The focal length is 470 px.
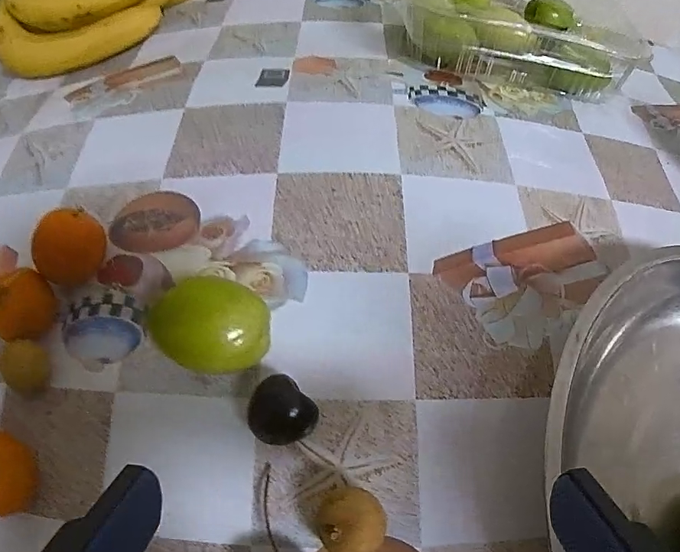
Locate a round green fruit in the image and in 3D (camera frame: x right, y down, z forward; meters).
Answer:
[210, 323], at (-0.049, 0.017, 0.173)

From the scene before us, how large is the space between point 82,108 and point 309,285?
231mm

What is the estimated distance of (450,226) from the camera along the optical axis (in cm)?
23.6

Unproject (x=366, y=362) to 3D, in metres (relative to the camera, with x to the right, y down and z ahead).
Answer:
(0.012, 0.037, 0.199)

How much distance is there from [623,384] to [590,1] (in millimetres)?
339

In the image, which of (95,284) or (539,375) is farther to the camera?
(95,284)

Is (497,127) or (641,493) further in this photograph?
(497,127)

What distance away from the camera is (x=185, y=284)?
185 millimetres

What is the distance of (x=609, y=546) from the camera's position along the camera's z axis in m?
0.071

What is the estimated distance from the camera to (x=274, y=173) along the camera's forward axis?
0.253 meters

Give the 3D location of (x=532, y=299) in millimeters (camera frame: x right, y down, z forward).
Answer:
(94, 10, 216)

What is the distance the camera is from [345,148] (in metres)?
0.262

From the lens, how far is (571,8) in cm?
32.7

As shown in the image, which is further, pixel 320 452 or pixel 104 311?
pixel 104 311

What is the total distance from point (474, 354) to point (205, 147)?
19.0cm

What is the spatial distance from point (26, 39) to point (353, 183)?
0.325m

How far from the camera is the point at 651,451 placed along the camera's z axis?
17.5 cm

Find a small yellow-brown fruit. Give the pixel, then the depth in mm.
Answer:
(352, 521), 145 mm

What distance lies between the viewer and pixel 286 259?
0.226 metres
